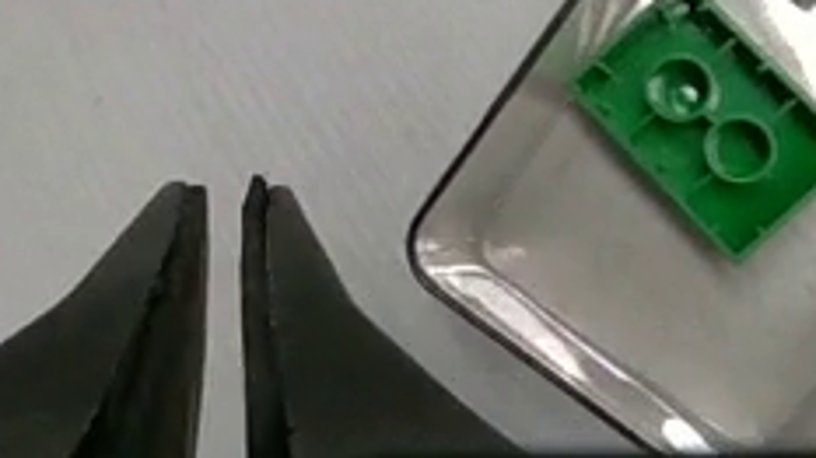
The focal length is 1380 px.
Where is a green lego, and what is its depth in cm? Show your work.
Location: (684, 96)
Edge pixels: (622, 32), (796, 209)
Size in pixels = √((796 − 622)² + (209 − 32)²) = 248 px
Real size ≈ 4.7 cm
Distance = focal length × real size ÷ size in pixels = 1380 × 4.7 ÷ 248 = 26.2 cm
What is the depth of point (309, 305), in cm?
10.6
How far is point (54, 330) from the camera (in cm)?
10.1
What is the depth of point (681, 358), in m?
0.281
